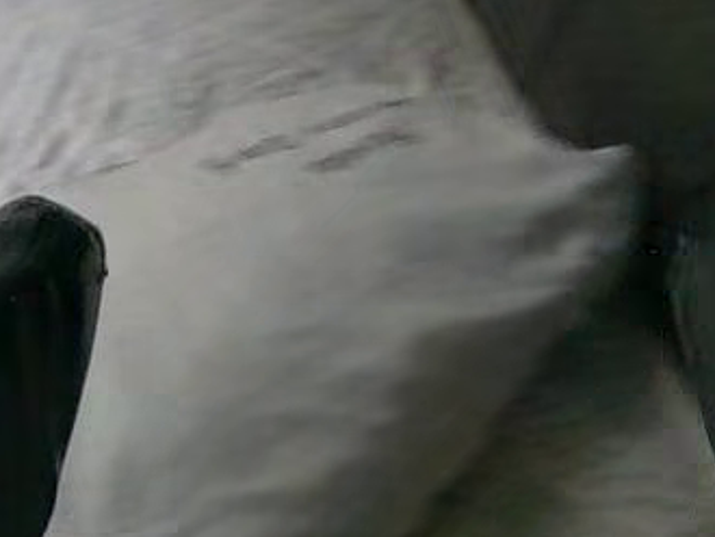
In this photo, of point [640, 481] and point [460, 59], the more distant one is point [460, 59].
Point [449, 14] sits 1.109 metres from the camera.
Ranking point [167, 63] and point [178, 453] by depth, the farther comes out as point [167, 63].
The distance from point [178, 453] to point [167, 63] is 0.743 metres.
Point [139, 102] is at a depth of 0.942 metres.
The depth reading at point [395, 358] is 0.431 metres.
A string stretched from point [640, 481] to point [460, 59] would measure 0.597 metres.
